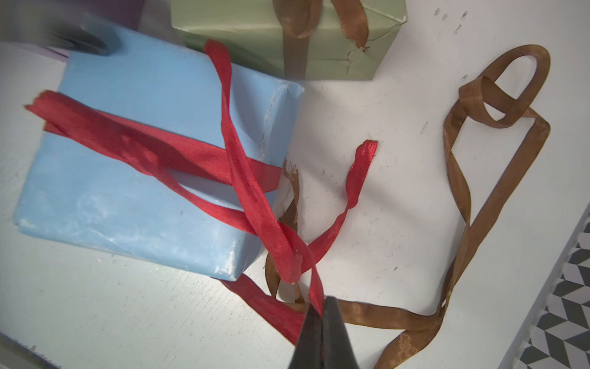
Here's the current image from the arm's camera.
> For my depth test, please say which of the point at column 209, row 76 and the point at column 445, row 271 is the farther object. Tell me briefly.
The more distant is the point at column 445, row 271.
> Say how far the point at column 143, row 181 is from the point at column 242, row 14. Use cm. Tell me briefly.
I'd say 13.3 cm.
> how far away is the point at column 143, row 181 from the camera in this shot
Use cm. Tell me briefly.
12.5 cm.
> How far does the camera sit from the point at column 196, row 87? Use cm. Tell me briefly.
It's 12.9 cm away.
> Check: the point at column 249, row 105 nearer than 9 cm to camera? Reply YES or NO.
NO
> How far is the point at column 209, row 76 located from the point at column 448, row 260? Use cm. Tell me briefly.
approx 30.2 cm
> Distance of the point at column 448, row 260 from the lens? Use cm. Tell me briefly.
Maybe 25.1 cm.
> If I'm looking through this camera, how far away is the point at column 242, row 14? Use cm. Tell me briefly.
Looks like 15.6 cm.
